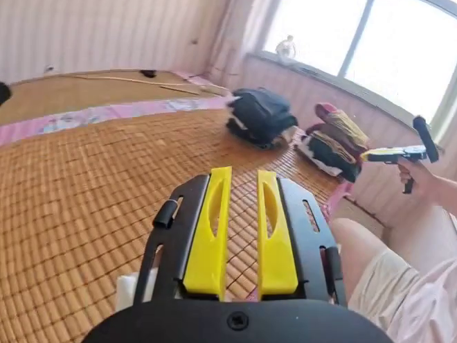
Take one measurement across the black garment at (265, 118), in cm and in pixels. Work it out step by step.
True size: about 27.1 cm
Edges: (231, 102), (286, 129)
Size in pixels = sqrt((286 - 231)^2 + (129 - 102)^2) = 61 px
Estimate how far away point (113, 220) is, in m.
0.384
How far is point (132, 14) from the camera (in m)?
1.265
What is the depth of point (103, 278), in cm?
27.1
